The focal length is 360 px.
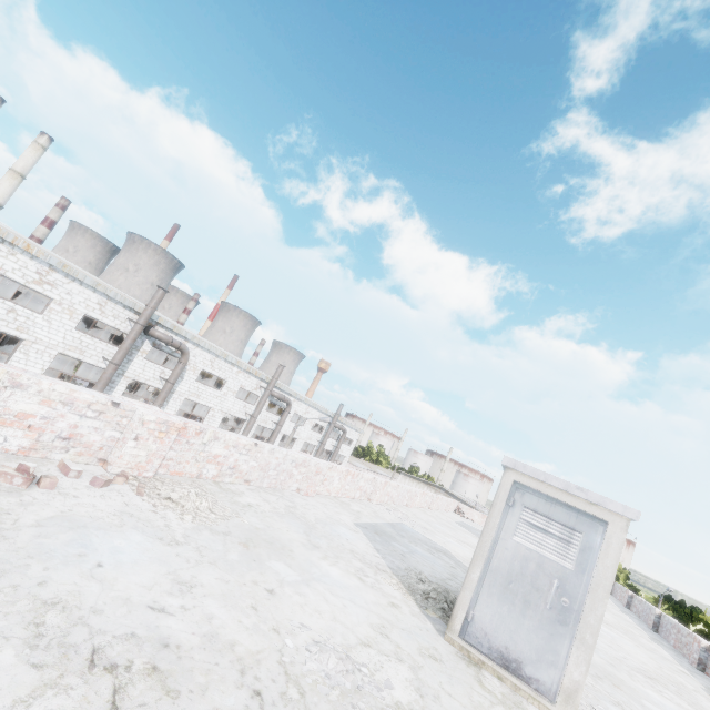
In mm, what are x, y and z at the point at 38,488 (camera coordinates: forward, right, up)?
(3283, -2929, -1236)

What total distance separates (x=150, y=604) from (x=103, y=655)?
563mm

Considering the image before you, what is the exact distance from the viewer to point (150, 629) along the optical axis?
7.60ft

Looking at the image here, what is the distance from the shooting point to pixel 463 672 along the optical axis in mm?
3719

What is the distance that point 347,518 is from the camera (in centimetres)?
802

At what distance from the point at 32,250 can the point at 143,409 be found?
19.7 metres

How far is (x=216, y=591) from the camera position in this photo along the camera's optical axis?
305 centimetres

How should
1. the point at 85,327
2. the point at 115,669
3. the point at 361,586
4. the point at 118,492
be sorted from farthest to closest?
1. the point at 85,327
2. the point at 361,586
3. the point at 118,492
4. the point at 115,669

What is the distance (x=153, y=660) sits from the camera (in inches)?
82.9

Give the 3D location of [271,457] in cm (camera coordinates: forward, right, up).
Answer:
(710, -168, -205)

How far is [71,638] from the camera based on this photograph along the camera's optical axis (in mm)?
1993

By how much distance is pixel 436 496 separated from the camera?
1945 cm

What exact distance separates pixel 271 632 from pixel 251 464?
4017 millimetres

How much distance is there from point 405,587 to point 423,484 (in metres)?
63.1

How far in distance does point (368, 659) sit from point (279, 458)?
4.53 meters

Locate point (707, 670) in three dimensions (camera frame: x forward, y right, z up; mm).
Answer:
(10414, 10333, -9259)

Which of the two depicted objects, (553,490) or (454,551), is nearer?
(553,490)

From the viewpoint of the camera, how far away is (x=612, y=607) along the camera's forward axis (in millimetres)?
15703

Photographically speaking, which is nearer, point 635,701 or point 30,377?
point 30,377

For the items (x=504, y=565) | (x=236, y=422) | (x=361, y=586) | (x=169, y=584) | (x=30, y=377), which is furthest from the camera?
(x=236, y=422)

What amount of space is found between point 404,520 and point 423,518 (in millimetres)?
3301

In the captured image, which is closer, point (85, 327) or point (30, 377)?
point (30, 377)

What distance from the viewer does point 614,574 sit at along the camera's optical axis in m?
3.90
